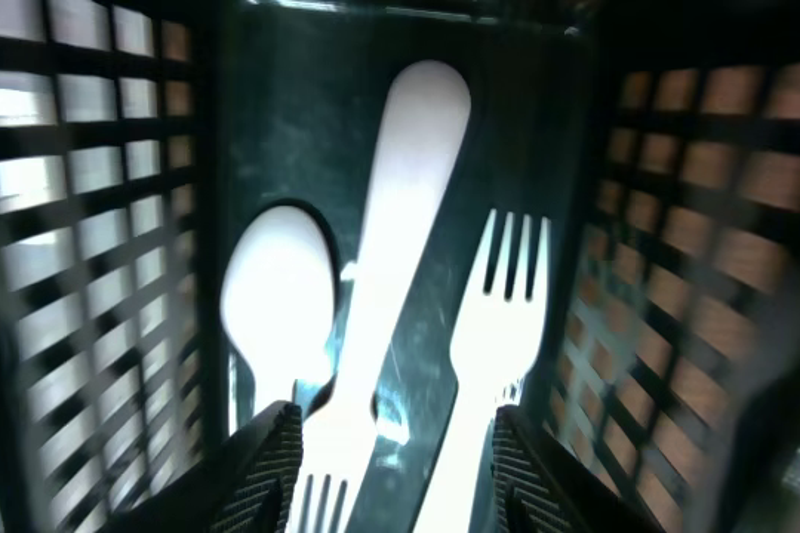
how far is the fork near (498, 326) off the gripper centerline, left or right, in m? About 0.032 m to the right, I think.
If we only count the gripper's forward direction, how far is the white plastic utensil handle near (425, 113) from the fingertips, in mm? Around 58 mm to go.
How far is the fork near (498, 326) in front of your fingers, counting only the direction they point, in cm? 5.4 cm along the approach axis.
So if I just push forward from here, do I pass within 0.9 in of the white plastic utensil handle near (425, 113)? no
